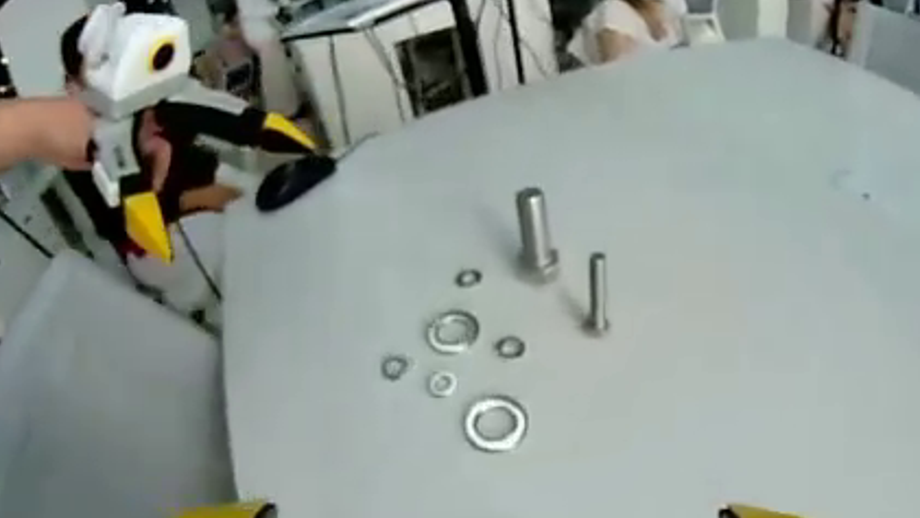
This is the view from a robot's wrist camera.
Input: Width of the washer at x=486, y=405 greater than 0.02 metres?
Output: yep
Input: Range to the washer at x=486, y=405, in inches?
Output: 10.5
